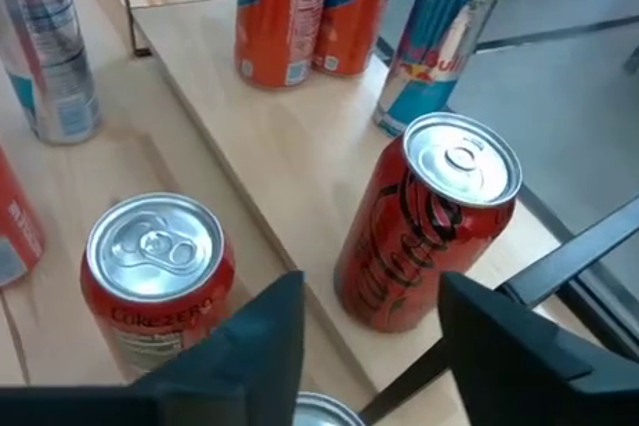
<question>To grasp the red can at (436,208), what opening width is needed, in cm?</question>
<answer>6.0cm.</answer>
<question>Can you tell how far the blue can at (455,2) is from the camera, in cm?</question>
<answer>28.4cm.</answer>
<question>What is the distance between the blue can at (455,2) and the red can at (436,208), measured point to point, in cm?</question>
<answer>17.2cm.</answer>
<question>Looking at this photo, what's the depth of the red can at (436,208), in cm?</question>
<answer>18.1cm.</answer>
